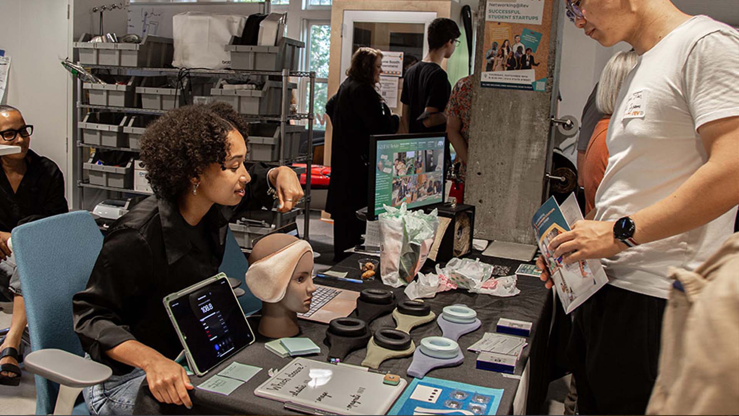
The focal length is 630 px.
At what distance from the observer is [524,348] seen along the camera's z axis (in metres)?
1.68

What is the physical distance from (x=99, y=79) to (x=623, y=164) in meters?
4.62

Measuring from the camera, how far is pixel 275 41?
4.57 meters

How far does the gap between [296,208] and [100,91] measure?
179 cm

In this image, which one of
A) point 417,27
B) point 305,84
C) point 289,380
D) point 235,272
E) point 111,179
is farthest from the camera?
point 305,84

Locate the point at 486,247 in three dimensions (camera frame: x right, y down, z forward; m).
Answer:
(0.54, 0.18, 2.94)

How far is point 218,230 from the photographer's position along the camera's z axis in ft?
5.97

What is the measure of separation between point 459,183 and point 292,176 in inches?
61.6

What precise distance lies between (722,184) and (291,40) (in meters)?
3.89

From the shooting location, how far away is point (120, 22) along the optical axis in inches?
209

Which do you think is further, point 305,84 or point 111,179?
point 305,84

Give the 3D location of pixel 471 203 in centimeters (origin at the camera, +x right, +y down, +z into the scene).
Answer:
(51, -2, 317)

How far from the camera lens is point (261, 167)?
2264 millimetres

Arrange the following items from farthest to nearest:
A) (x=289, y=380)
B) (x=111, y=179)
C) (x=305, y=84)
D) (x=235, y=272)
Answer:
(x=305, y=84), (x=111, y=179), (x=235, y=272), (x=289, y=380)

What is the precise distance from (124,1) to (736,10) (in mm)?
4555

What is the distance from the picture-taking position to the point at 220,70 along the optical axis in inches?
186

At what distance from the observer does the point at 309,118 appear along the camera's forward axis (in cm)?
502

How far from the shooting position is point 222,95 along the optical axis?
4.70 metres

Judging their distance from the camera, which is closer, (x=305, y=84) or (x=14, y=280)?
(x=14, y=280)

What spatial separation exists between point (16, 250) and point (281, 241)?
0.67 metres

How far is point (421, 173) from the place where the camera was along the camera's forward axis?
2770 millimetres

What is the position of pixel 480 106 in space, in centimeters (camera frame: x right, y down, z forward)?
(54, -49, 305)

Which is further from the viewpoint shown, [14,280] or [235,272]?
[14,280]
